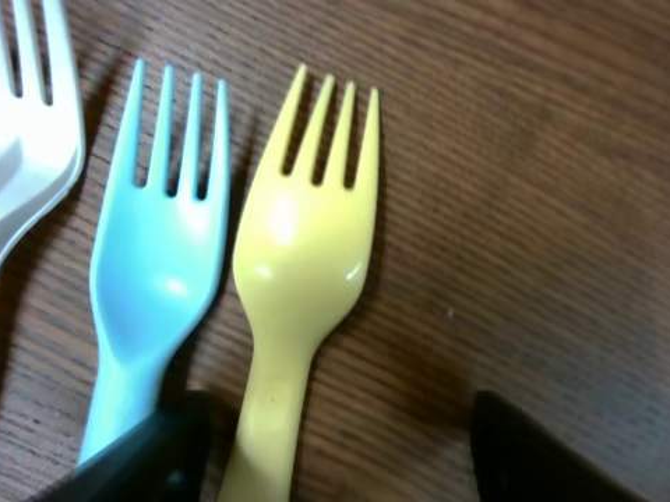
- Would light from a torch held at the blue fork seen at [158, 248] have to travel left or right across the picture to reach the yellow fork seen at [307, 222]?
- right
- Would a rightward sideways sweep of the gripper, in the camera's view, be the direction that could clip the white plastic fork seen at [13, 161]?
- no
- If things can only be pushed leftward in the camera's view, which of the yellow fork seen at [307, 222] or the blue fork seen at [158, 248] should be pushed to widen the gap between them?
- the blue fork
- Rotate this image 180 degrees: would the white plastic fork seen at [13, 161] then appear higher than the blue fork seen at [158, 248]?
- no
